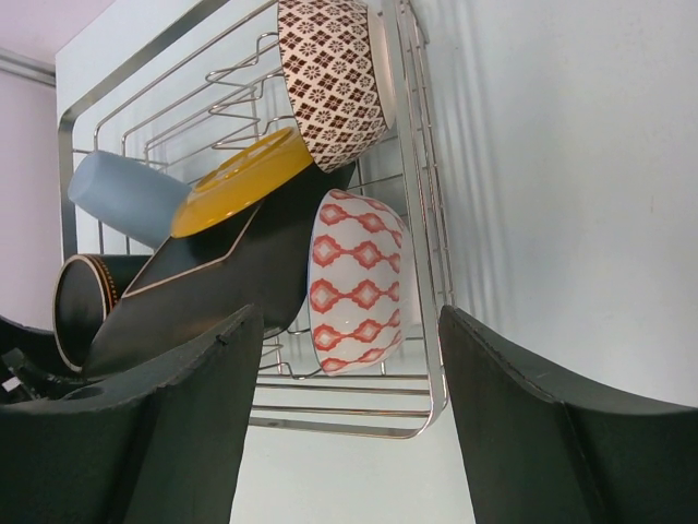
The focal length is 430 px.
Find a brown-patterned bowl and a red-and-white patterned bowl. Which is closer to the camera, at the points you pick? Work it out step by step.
Brown-patterned bowl: at (327, 76), depth ≈ 25.1 cm
Red-and-white patterned bowl: at (354, 284), depth ≈ 22.1 cm
Depths: 22.1 < 25.1
Closer: red-and-white patterned bowl
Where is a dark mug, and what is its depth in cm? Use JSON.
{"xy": [83, 305], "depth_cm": 34.3}
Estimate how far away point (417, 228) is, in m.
0.235
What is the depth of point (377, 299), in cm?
22.6
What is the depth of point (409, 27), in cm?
32.9
